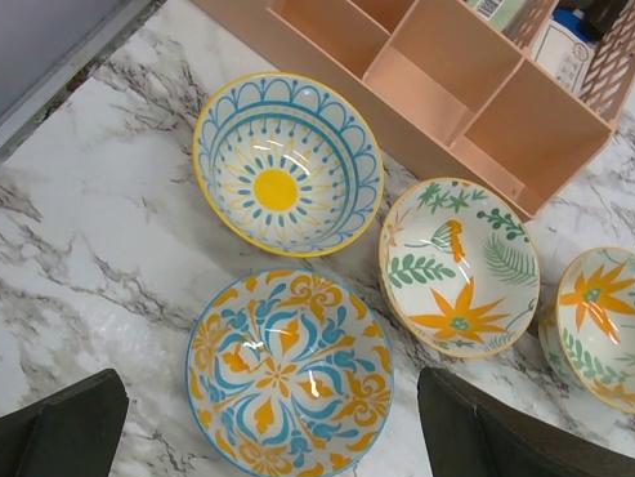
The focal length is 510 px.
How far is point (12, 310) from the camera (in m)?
0.300
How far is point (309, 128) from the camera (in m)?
0.345
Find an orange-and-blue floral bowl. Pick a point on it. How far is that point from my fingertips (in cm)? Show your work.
Where the fingertips would meet: at (271, 379), depth ≈ 14.9 cm
Orange-and-blue floral bowl: at (290, 374), depth ≈ 32.9 cm
Ahead = object depth - fingertip depth = 32.9 - 14.9 = 18.0 cm
Right of the fingertips ≈ 0.4 cm
Down from the fingertips ≈ 1.9 cm
Total distance = √(ahead² + right² + down²) = √(18.0² + 0.4² + 1.9²) = 18.1 cm
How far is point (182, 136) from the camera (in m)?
0.353
